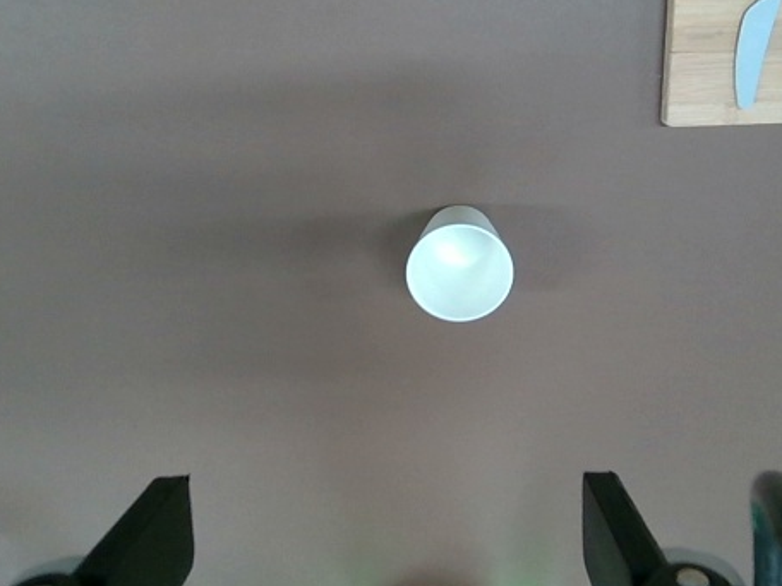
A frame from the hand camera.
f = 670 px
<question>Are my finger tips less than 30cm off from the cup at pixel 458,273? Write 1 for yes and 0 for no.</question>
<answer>0</answer>
